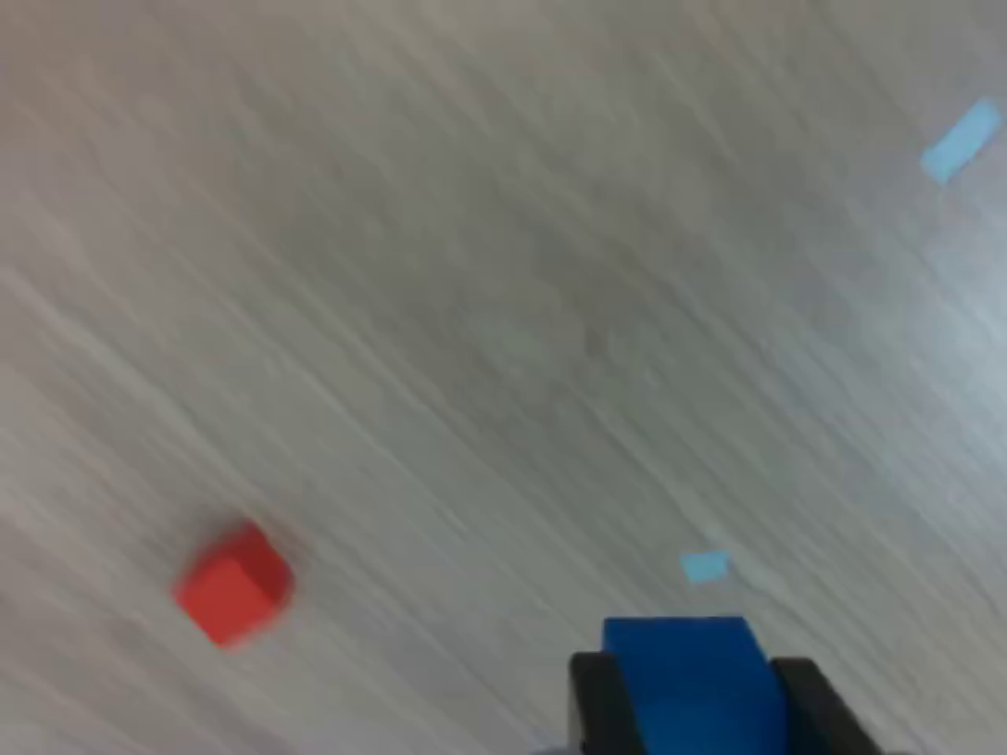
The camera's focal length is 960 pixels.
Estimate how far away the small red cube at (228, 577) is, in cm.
33.4
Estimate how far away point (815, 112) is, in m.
0.28
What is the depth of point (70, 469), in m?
0.32
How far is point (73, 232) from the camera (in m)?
0.30
